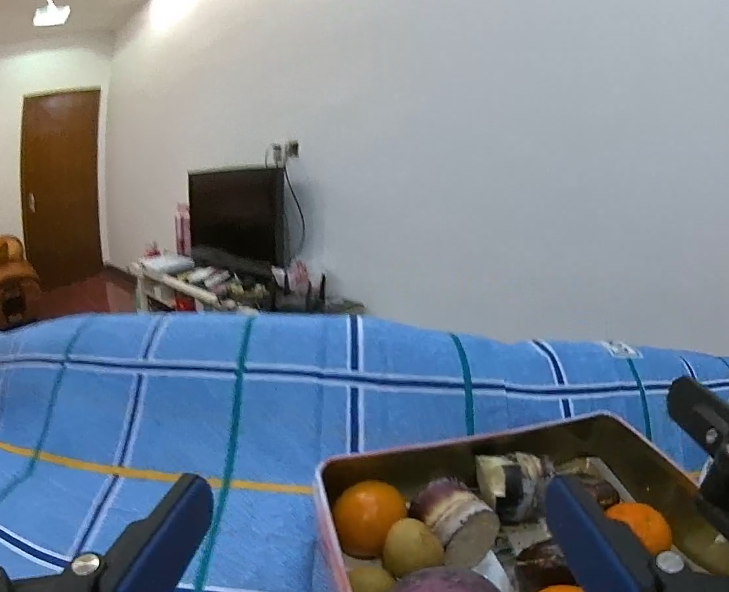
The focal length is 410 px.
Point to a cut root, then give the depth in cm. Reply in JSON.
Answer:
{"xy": [458, 516], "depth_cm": 15.9}

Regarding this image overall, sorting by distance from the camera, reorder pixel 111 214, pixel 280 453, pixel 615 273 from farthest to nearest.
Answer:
pixel 111 214 → pixel 615 273 → pixel 280 453

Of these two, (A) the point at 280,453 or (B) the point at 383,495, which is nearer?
(B) the point at 383,495

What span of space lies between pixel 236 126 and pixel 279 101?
1.161 ft

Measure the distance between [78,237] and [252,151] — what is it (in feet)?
9.506

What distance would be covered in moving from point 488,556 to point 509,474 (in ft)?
0.151

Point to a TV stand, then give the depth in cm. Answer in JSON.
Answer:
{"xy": [211, 295], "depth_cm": 165.0}

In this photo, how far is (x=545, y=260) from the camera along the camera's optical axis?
114.4cm

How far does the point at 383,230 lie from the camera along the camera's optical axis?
59.34 inches

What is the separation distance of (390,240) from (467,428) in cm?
127.5

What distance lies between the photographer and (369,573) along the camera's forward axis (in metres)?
0.140

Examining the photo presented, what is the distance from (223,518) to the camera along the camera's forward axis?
0.186 m

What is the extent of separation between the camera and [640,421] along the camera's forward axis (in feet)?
0.824

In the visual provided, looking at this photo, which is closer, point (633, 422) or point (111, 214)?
point (633, 422)

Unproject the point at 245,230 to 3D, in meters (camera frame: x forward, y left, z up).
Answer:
(1.807, 0.552, 0.319)

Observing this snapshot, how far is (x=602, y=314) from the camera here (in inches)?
41.28

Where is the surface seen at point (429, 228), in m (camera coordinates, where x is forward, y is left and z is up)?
(1.387, -0.223, 0.239)

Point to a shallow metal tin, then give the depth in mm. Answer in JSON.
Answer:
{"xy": [458, 448], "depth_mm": 198}

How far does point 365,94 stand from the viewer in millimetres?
1443

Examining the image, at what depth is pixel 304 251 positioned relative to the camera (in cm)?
178.7
